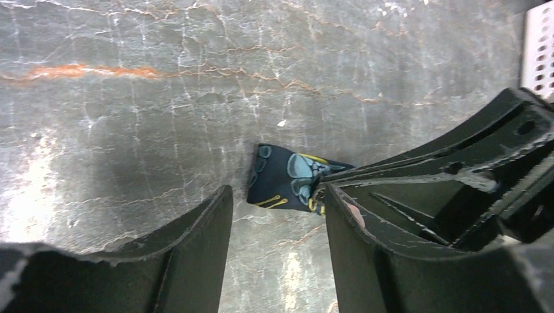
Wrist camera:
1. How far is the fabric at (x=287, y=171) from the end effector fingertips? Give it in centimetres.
1.9 centimetres.
